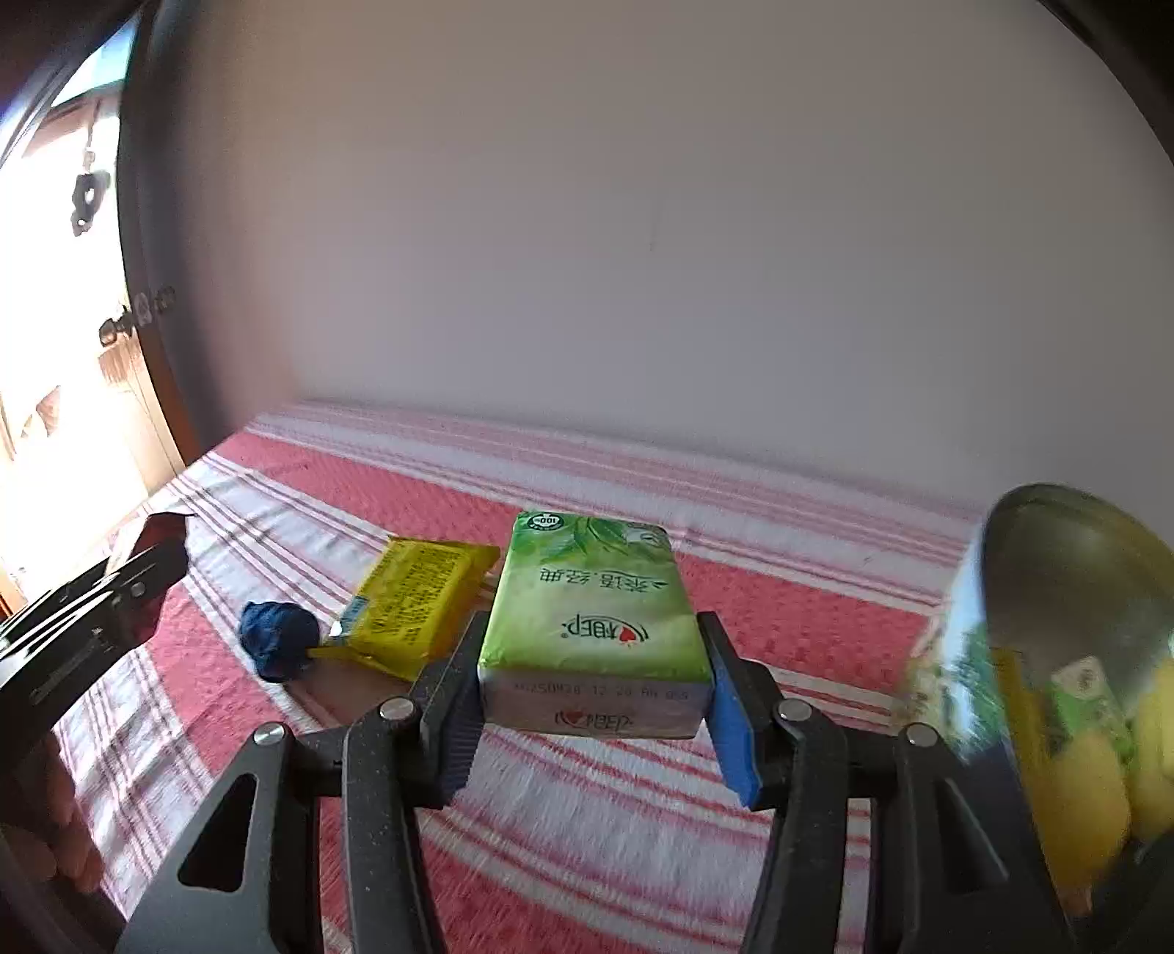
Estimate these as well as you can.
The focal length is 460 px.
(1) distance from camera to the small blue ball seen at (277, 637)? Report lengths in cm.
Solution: 15.5 cm
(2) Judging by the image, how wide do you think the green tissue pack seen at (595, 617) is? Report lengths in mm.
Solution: 49 mm
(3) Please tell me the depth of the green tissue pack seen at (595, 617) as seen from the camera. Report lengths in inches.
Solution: 4.0 in
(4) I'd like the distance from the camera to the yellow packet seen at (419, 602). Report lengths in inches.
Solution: 7.1 in
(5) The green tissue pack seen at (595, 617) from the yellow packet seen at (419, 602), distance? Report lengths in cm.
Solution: 10.7 cm
